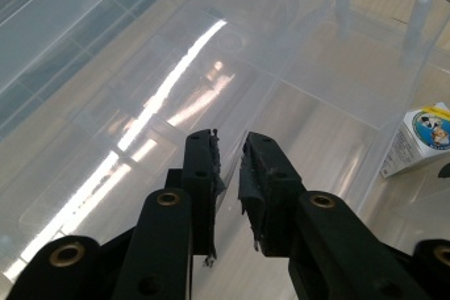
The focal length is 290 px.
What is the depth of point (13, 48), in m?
0.350
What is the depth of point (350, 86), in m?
0.346
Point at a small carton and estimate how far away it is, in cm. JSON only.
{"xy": [430, 136], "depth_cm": 24.3}
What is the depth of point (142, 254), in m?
0.055
